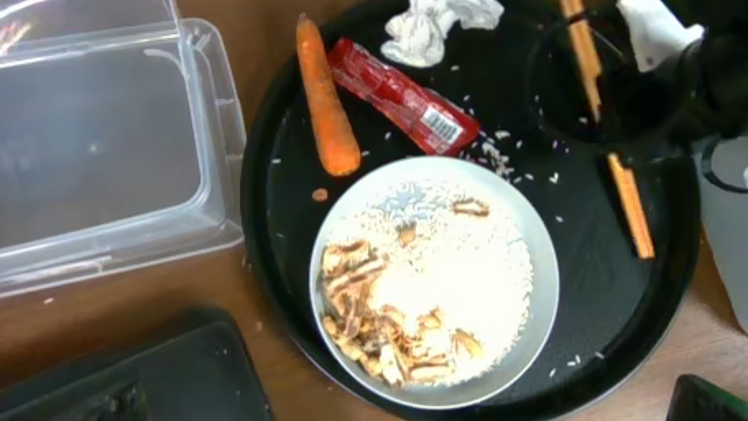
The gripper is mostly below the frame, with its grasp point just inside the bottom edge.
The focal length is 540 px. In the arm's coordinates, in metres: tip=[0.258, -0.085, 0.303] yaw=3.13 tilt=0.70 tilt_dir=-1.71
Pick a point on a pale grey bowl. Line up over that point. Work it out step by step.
Pale grey bowl: pixel (415, 170)
Where the gripper would land: (366, 362)
Error right in the image ≈ 0.033 m
Error up in the image ≈ 0.144 m
Image right, in the arm's axes = (cos(yaw), sin(yaw)) = (cos(3.13), sin(3.13)) = (-1.000, 0.012)
Image up, in the arm's axes = (-sin(yaw), cos(yaw)) = (-0.012, -1.000)
Move = error right × image right + error up × image up = 0.033 × (-1.000, 0.012) + 0.144 × (-0.012, -1.000) = (-0.035, -0.144) m
Target = tip + move = (0.258, -0.085) + (-0.035, -0.144) = (0.223, -0.229) m
Length of the move = √((-0.035)² + (-0.144)²) = 0.148 m
Lined up before the move (within 0.02 m)? 0.148 ≥ 0.02, so no
